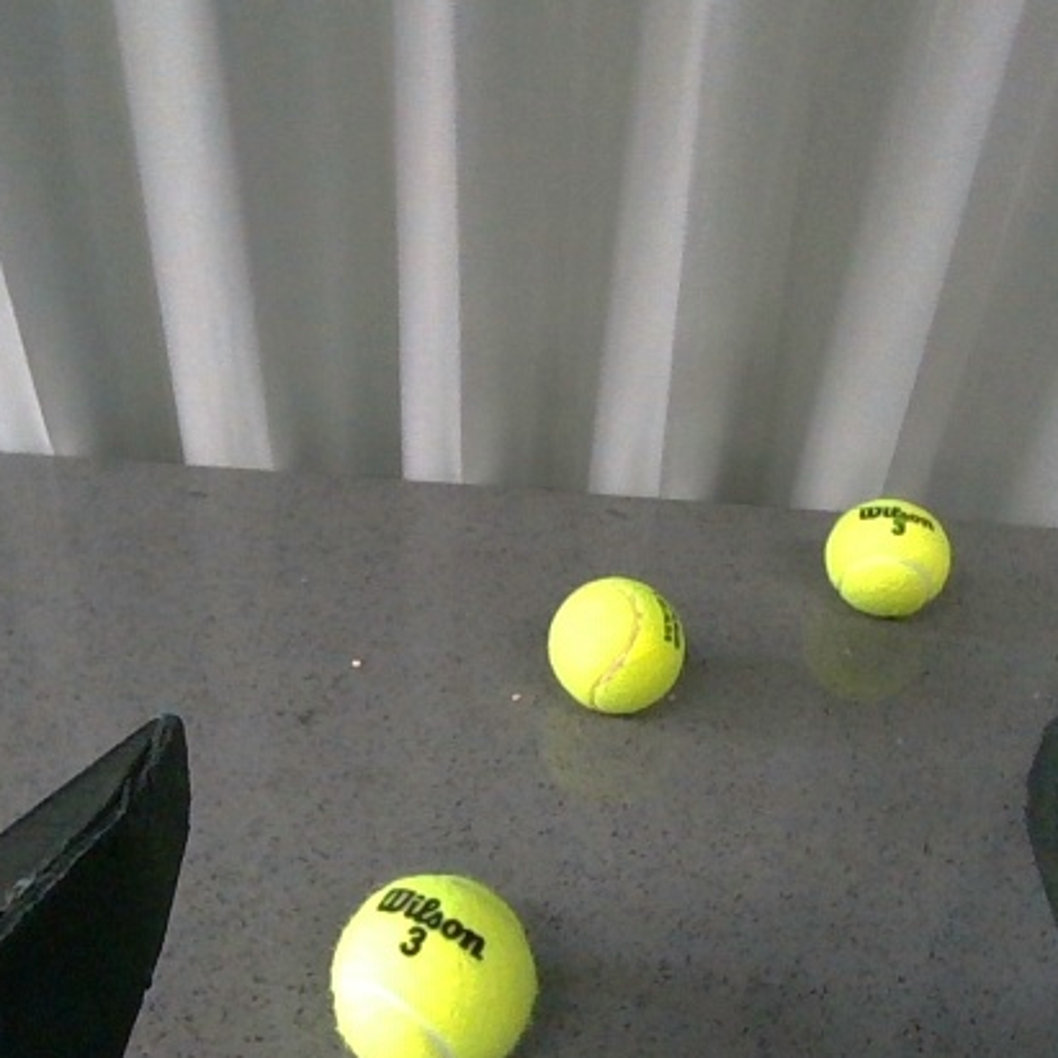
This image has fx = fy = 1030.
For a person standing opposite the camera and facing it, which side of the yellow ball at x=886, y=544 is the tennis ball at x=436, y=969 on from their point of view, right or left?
right
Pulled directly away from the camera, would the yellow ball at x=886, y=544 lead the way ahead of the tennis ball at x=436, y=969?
yes
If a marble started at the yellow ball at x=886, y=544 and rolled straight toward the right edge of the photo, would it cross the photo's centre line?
no
